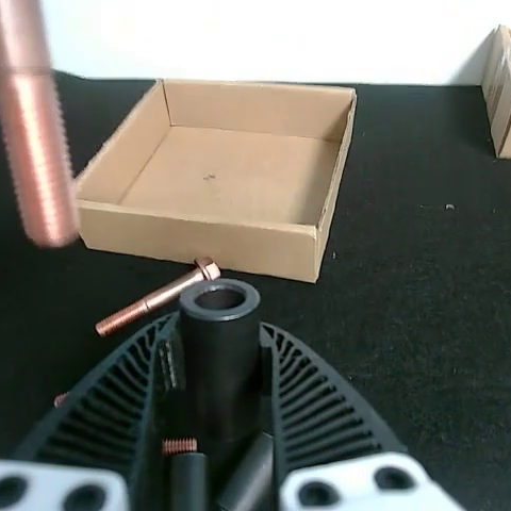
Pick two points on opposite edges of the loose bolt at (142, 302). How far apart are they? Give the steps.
Actual span ≈ 7.7 cm
Opposite edges: (96, 327), (216, 264)
Span in pixels = √((216 − 96)² + (327 − 264)²) = 136 px
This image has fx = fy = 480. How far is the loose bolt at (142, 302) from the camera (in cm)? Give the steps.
Distance = focal length × actual span / span in pixels = 480 × 7.7 / 136 = 27.2 cm
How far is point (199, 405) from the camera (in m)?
0.123
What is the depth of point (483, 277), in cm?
28.0
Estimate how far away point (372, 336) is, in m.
0.257
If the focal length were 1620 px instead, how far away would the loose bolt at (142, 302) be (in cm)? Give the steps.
Distance = focal length × actual span / span in pixels = 1620 × 7.7 / 136 = 91.7 cm
